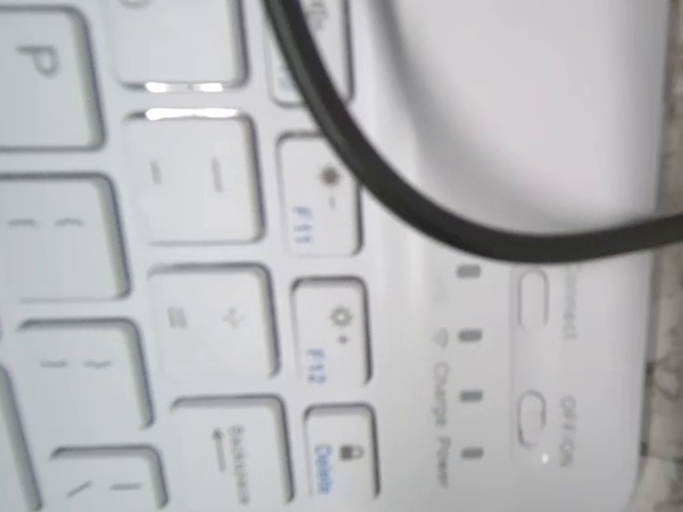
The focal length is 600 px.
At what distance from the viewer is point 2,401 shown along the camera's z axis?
0.093 meters

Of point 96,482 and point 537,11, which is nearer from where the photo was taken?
point 537,11

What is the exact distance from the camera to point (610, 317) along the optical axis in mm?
74

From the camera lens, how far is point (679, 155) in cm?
7.1

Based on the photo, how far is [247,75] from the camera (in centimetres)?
7.5

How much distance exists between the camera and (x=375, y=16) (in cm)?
7.0

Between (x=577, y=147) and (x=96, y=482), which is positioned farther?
(x=96, y=482)

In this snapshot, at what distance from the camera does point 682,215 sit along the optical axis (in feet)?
0.221

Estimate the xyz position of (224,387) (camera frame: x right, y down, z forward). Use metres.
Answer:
(-0.014, 0.016, 0.086)

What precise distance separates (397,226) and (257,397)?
3.0 centimetres

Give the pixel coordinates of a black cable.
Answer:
(656,224)

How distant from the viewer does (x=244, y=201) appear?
0.259ft

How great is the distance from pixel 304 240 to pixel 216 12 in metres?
0.026

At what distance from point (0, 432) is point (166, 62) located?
0.171 feet

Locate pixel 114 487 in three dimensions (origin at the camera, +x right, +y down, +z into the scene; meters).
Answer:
(-0.030, 0.030, 0.093)

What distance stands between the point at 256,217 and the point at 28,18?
3.1 centimetres

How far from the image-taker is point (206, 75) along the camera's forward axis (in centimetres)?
7.6
